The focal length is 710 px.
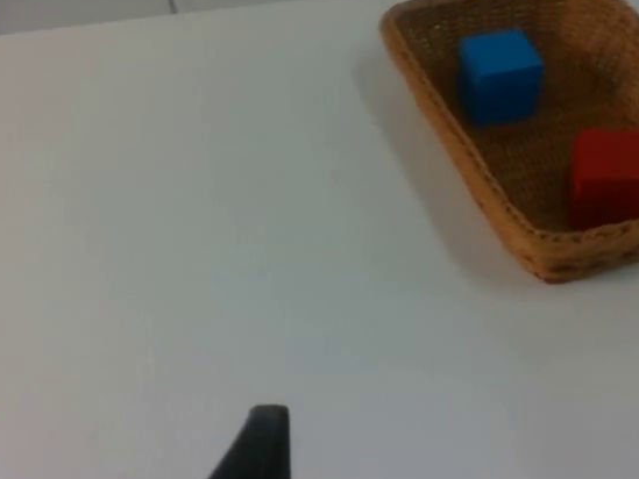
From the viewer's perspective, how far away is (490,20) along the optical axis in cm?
63.1

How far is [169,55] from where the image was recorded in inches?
27.30

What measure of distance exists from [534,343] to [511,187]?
129 mm

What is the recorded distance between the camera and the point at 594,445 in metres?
0.411

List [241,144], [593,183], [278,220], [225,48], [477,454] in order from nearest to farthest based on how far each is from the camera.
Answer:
[477,454], [593,183], [278,220], [241,144], [225,48]

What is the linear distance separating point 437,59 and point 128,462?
419 millimetres

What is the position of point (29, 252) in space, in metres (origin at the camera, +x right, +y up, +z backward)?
(-0.216, -0.010, -0.533)

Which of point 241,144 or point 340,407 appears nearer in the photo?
point 340,407

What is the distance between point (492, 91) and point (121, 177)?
302 mm

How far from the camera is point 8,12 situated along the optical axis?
72.2 centimetres

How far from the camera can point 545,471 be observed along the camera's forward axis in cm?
40.2

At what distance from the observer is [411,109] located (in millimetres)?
618

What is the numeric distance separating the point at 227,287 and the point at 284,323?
2.06 inches

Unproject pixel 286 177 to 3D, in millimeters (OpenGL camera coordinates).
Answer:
(-26, 50, -572)

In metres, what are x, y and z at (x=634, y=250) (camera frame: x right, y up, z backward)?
(0.202, -0.007, -0.465)

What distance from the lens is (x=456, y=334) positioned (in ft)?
1.524

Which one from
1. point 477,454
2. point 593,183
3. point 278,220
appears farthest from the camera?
point 278,220

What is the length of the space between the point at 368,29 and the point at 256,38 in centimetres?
10.9

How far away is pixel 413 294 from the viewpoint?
48.7 centimetres

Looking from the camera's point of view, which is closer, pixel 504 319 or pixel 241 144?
pixel 504 319

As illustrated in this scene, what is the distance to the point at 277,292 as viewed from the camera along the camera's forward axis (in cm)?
49.5

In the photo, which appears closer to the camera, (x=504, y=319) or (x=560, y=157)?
(x=504, y=319)

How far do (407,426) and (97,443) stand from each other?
0.612 ft
